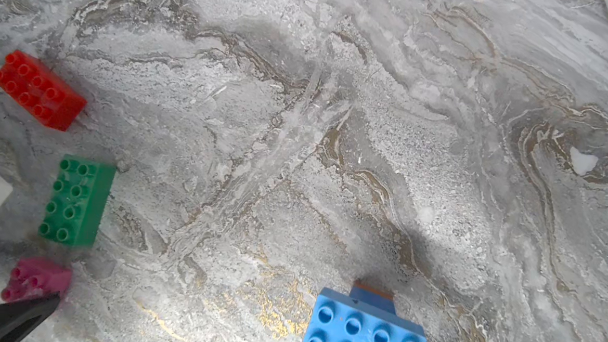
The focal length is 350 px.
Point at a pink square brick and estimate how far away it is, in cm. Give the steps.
Position in the image: (39, 279)
Edges: (34, 258), (37, 298)
Size in pixels = sqrt((37 - 34)^2 + (298 - 258)^2) = 40 px
True size ≈ 2.8 cm
Distance = focal length * true size / size in pixels = 350 * 2.8 / 40 = 24.5 cm
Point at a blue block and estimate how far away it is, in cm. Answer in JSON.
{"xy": [358, 337], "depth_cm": 19.2}
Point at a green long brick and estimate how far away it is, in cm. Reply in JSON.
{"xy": [81, 188], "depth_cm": 26.7}
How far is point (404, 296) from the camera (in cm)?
27.0
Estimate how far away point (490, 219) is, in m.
0.274
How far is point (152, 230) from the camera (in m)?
0.284
